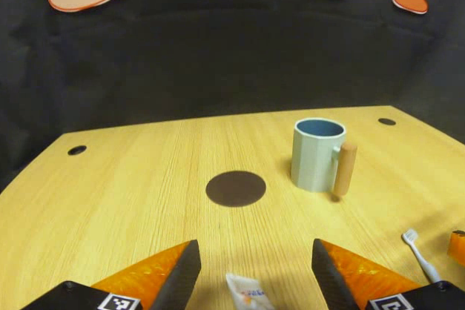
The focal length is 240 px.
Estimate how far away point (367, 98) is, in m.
0.660
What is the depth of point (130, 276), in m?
0.087
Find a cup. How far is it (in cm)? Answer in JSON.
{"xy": [324, 153], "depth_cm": 29.0}
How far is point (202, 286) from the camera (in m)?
0.187
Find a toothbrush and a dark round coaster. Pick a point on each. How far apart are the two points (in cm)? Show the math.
Toothbrush: at (409, 236), depth ≈ 22.4 cm
Dark round coaster: at (235, 188), depth ≈ 33.2 cm
Difference in the image plane ≈ 22.3 cm
Depth difference = 33.2 - 22.4 = 10.8 cm
Straight-line distance = √(difference in the image plane² + depth difference²) = √(22.3² + 10.8²) = 24.8 cm
